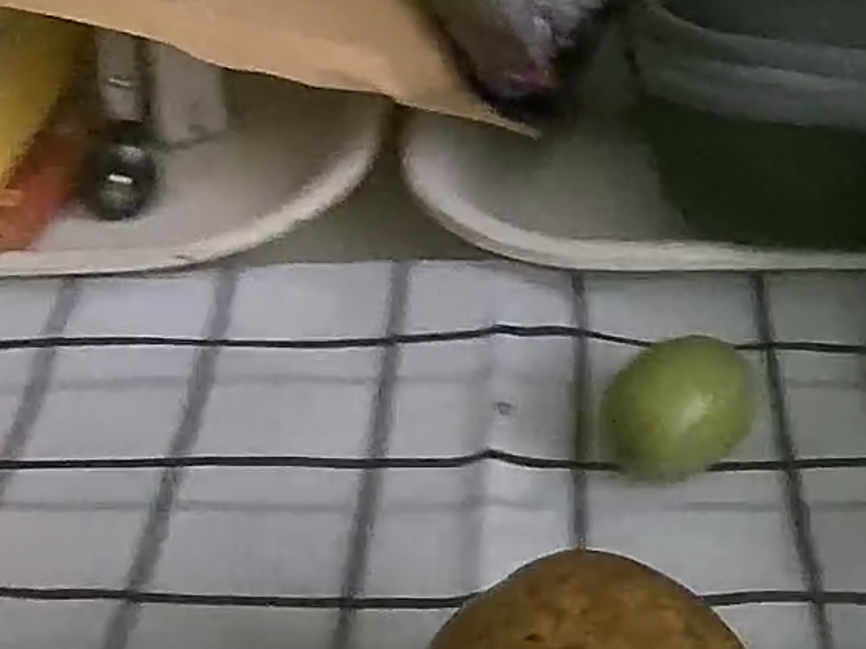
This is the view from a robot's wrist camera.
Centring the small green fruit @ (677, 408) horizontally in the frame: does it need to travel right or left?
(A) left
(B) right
A
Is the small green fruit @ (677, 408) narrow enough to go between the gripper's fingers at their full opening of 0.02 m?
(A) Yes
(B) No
B
